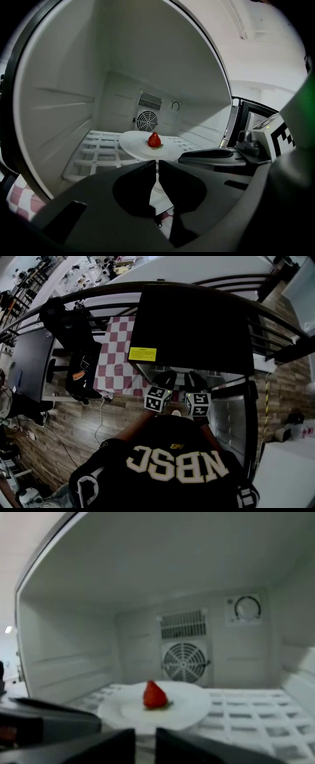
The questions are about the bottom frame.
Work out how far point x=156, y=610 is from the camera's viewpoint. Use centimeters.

27.9 cm.

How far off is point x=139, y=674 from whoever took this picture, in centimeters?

29.6 cm.

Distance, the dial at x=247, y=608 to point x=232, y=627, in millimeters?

42 mm.

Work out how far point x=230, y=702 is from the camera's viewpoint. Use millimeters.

161 mm.

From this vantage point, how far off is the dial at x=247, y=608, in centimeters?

21.3 cm.

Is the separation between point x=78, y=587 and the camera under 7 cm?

No.

